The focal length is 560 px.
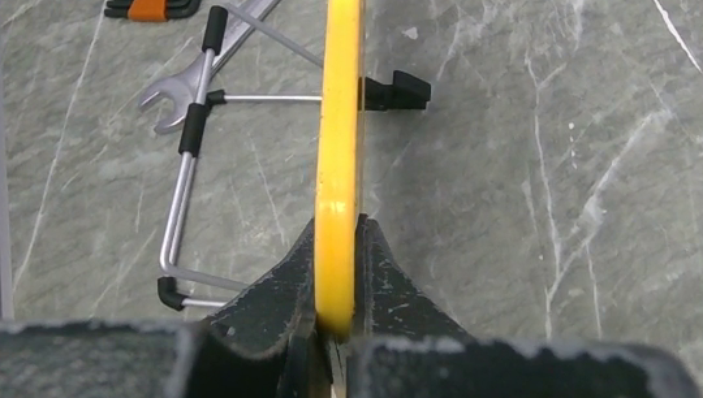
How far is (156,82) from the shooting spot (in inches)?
17.12

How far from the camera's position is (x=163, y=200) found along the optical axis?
40.6 cm

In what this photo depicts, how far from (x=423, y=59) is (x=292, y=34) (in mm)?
105

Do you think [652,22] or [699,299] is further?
[652,22]

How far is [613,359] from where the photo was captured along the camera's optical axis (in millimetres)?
33

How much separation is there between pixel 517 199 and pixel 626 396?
0.350 m

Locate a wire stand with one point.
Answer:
(195, 128)

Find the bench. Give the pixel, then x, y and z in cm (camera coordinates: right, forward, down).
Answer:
[632,134], at (19.1, 37.0, -4.4)

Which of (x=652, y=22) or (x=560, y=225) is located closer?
(x=560, y=225)

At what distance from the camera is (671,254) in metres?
0.344

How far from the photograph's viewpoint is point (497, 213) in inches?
14.47

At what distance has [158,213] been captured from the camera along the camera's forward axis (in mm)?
403

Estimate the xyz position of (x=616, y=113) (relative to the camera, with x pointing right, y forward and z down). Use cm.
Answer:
(18.3, 37.7, -5.9)

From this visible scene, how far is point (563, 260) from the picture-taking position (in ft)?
1.157

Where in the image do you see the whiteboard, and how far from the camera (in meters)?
(343, 43), 0.094 meters

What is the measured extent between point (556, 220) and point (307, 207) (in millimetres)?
165

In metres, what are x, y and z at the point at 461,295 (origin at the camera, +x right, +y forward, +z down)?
(0.070, 0.356, 0.061)

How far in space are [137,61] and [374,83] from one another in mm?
196

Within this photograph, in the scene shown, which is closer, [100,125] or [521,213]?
[521,213]

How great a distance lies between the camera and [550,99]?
0.387 m
